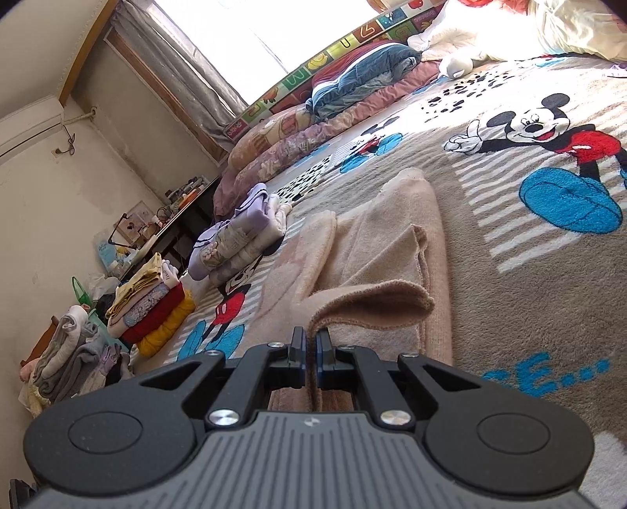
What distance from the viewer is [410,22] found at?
1.102 m

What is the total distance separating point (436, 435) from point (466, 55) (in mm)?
1072

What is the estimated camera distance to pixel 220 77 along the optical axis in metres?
1.495

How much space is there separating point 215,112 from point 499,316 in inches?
74.14

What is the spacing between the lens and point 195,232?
2.323 meters

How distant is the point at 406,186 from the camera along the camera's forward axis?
34.0 centimetres

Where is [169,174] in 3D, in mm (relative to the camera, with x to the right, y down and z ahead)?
(-1143, -733, 2103)

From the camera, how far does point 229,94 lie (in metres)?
1.552

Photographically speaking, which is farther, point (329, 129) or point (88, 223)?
point (88, 223)

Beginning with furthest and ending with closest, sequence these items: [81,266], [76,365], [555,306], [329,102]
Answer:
[81,266]
[329,102]
[76,365]
[555,306]

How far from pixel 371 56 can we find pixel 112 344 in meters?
1.411

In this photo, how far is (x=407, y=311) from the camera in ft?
0.448

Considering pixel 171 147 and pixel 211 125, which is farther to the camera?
pixel 171 147

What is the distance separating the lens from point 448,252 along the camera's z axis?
256 millimetres

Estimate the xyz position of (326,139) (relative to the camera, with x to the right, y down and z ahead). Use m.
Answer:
(0.072, -0.540, 1.191)

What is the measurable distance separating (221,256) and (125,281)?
1250 millimetres

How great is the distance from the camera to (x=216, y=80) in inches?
58.60

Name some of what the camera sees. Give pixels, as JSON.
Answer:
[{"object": "sweater", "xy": [372, 251]}]
